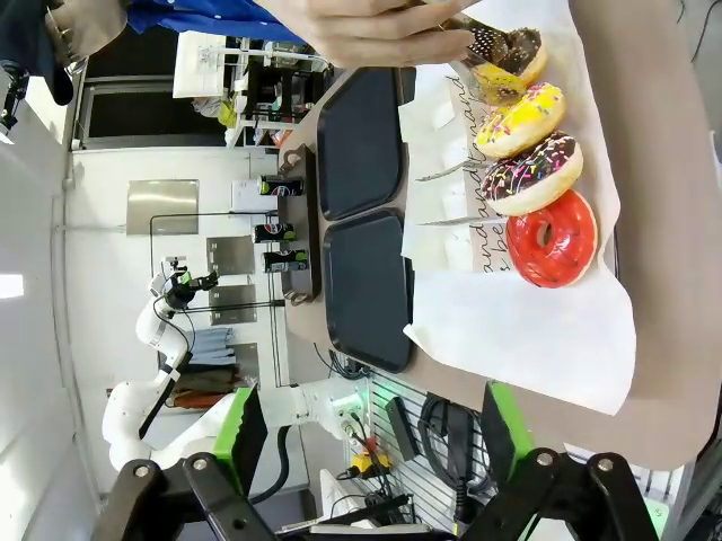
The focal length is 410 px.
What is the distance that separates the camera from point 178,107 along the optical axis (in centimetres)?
441.9

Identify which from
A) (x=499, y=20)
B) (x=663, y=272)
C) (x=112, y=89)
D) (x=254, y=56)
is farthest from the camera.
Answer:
(x=112, y=89)

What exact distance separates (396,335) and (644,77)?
1.669 ft

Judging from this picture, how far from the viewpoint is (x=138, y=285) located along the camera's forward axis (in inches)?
165.65

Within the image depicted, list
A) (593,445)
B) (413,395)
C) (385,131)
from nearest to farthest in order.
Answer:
(593,445) < (385,131) < (413,395)

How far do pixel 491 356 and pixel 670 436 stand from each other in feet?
0.681

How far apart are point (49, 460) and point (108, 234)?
8.548 feet

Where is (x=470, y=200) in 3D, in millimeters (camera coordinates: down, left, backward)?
(-80, -111, -402)

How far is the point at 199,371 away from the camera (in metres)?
4.442

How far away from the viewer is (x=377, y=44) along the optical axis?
242 mm

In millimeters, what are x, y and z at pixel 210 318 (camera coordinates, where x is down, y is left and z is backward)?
(464, 1763, -4524)

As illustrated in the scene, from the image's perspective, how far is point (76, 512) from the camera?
10.214ft

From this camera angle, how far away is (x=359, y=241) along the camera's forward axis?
2.477ft

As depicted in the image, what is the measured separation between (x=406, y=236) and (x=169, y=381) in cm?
90.6

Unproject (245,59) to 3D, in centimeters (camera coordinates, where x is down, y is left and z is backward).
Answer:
(-153.9, 81.6, -249.9)

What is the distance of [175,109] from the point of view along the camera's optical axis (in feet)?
14.440

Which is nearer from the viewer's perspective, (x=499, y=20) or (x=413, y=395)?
(x=499, y=20)

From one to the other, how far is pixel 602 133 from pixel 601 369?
202 millimetres

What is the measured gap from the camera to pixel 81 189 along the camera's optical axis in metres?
3.953

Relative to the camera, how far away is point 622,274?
0.976 feet

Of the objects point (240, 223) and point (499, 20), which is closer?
point (499, 20)

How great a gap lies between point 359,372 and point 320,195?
0.493 m

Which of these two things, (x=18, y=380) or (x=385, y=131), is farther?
(x=18, y=380)
